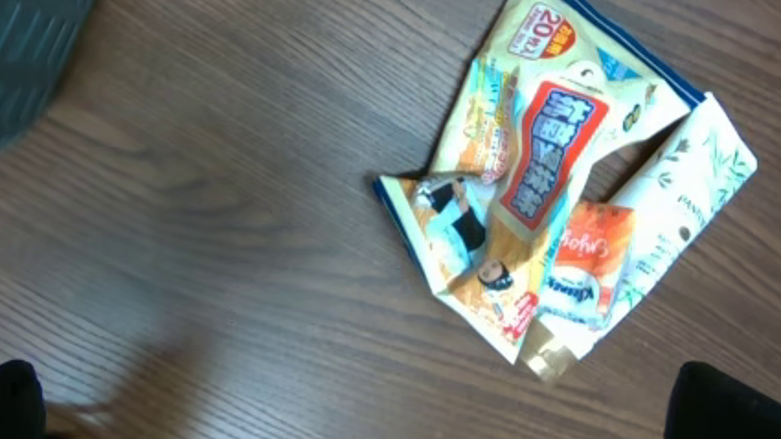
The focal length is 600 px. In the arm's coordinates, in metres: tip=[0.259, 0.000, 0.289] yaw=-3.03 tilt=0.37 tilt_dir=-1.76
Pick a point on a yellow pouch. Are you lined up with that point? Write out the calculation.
Yellow pouch: pixel (544, 146)
Spot straight below the gripper: (292, 188)
Error right in the picture ≈ 0.145 m
Error up in the picture ≈ 0.030 m
Picture right, in the arm's axes = (cos(yaw), sin(yaw)) = (cos(-3.03), sin(-3.03)) = (-0.994, -0.111)
Picture up, in the arm's axes = (-sin(yaw), cos(yaw)) = (0.111, -0.994)
Move = error right * picture right + error up * picture up = 0.145 * (-0.994, -0.111) + 0.030 * (0.111, -0.994) = (-0.141, -0.046) m
New position = tip + move = (0.259, 0.000) + (-0.141, -0.046) = (0.118, -0.046) m
Distance to move = sqrt((-0.141)^2 + (-0.046)^2) = 0.148 m
Lined up (within 0.02 m)? 0.148 >= 0.02, so no
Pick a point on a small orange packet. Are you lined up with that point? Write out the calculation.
Small orange packet: pixel (598, 250)
Spot straight below the gripper: (292, 188)
Error right in the picture ≈ 0.182 m
Error up in the picture ≈ -0.034 m
Picture right, in the arm's axes = (cos(yaw), sin(yaw)) = (cos(-3.03), sin(-3.03)) = (-0.994, -0.111)
Picture up, in the arm's axes = (-sin(yaw), cos(yaw)) = (0.111, -0.994)
Move = error right * picture right + error up * picture up = 0.182 * (-0.994, -0.111) + (-0.034) * (0.111, -0.994) = (-0.185, 0.014) m
New position = tip + move = (0.259, 0.000) + (-0.185, 0.014) = (0.074, 0.014) m
Distance to move = sqrt((-0.185)^2 + 0.014^2) = 0.186 m
Lined up (within 0.02 m)? 0.186 >= 0.02, so no
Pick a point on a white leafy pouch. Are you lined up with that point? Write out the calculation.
White leafy pouch: pixel (701, 168)
Spot straight below the gripper: (292, 188)
Error right in the picture ≈ 0.260 m
Error up in the picture ≈ 0.015 m
Picture right, in the arm's axes = (cos(yaw), sin(yaw)) = (cos(-3.03), sin(-3.03)) = (-0.994, -0.111)
Picture up, in the arm's axes = (-sin(yaw), cos(yaw)) = (0.111, -0.994)
Move = error right * picture right + error up * picture up = 0.260 * (-0.994, -0.111) + 0.015 * (0.111, -0.994) = (-0.257, -0.044) m
New position = tip + move = (0.259, 0.000) + (-0.257, -0.044) = (0.002, -0.044) m
Distance to move = sqrt((-0.257)^2 + (-0.044)^2) = 0.261 m
Lined up (within 0.02 m)? 0.261 >= 0.02, so no
